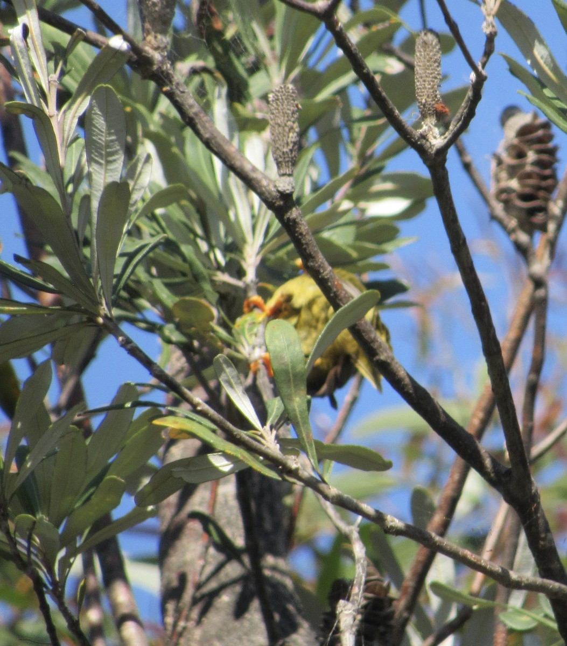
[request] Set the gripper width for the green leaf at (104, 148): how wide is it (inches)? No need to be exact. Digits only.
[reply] 1
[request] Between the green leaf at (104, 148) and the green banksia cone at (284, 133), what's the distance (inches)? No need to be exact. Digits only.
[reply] 5
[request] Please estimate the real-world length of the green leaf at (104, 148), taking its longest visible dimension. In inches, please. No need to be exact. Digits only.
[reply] 4
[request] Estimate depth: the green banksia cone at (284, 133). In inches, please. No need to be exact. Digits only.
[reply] 26
